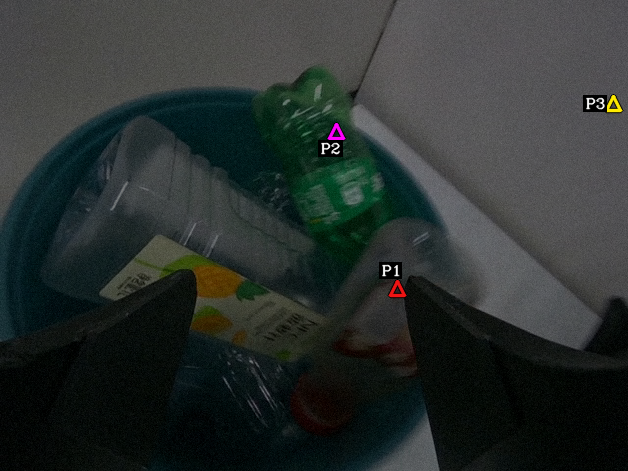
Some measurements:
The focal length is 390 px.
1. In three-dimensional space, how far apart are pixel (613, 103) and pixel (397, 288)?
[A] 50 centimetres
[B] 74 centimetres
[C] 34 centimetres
A
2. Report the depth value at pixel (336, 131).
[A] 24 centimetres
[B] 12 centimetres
A
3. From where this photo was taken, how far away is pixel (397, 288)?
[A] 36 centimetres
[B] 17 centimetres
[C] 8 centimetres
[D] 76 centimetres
B
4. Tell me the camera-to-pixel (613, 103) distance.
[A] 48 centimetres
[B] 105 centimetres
A
